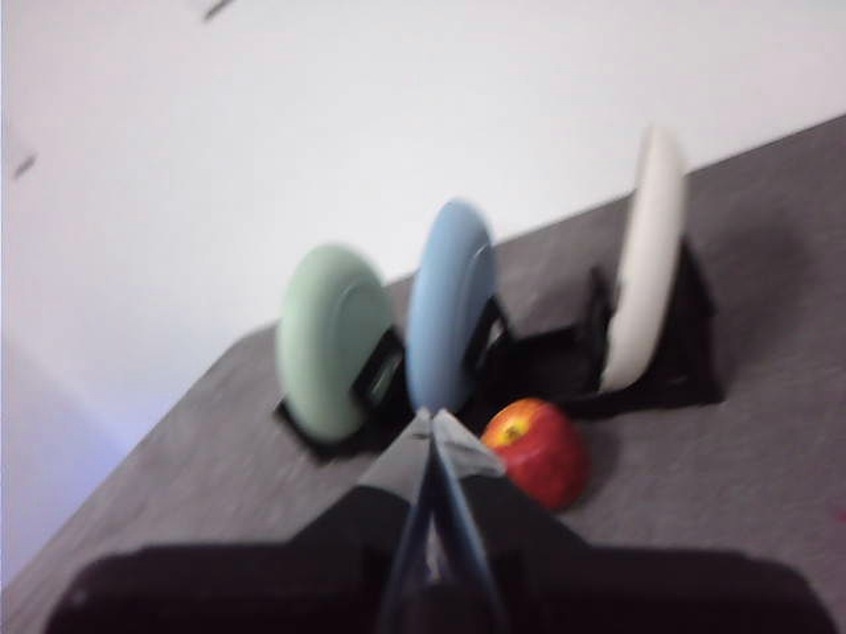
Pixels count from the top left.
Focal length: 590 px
which direction should the robot hand go, and how much, to face the apple straight on
In cm, please. -> right 6.8 centimeters / down 14.6 centimeters
Determine if the end effector, advanced 30 centimeters along its pointing direction, would still be short of the apple. Reply YES or NO. -> NO
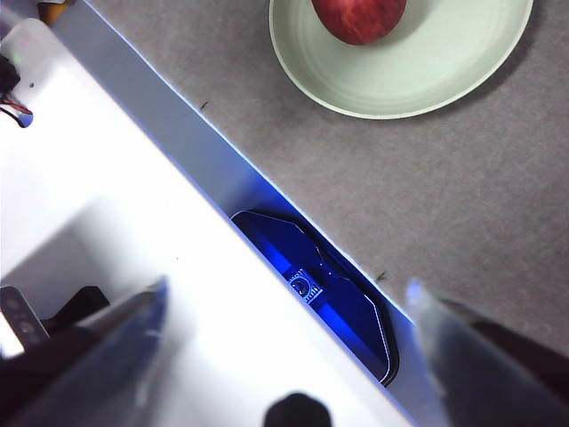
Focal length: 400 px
which direction should the robot hand go, and how much, to face the red apple straight on
In cm, please. -> right 4.8 centimeters / up 9.6 centimeters
Determine if the end effector, advanced 9.9 centimeters along its pointing direction, would still be short of the red apple. Reply YES or NO. -> YES
